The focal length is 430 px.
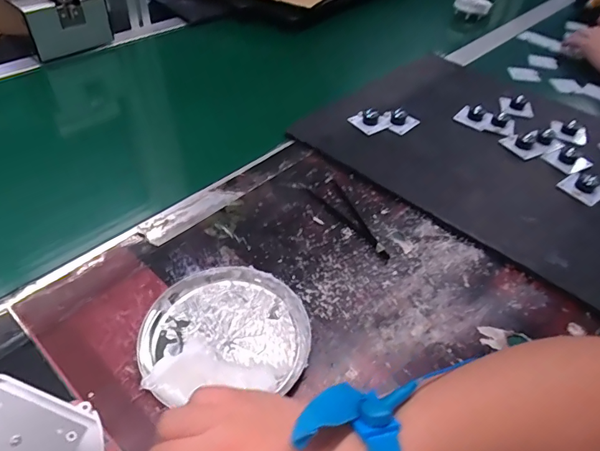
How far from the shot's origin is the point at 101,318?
0.35 meters

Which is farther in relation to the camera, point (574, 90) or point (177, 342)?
point (574, 90)

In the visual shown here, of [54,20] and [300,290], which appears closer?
[300,290]

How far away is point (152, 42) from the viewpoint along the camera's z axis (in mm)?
817

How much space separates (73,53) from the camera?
2.255ft

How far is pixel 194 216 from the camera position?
443mm

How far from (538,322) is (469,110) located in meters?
0.33

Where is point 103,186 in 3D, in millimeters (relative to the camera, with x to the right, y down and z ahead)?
(-389, -77, 861)

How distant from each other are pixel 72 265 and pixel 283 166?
242 mm

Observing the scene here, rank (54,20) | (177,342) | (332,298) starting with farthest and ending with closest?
(54,20)
(332,298)
(177,342)

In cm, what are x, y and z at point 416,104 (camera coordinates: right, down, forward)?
(16.7, -17.4, 62.4)

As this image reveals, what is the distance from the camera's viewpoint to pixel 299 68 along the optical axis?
2.898 ft

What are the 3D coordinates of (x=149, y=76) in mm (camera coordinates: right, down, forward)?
(-301, -298, 868)

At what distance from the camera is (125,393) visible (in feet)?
1.02

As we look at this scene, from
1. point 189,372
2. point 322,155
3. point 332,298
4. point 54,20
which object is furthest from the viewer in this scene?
point 54,20

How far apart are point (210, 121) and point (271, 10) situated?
0.29 m

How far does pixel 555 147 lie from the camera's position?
0.55 metres

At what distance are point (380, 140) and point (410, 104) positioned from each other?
0.439ft

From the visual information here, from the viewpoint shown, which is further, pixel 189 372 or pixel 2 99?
pixel 2 99

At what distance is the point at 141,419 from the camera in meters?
0.30

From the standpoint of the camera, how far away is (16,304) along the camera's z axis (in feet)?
1.17

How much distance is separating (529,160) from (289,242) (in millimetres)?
334

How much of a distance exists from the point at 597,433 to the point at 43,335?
1.262 ft
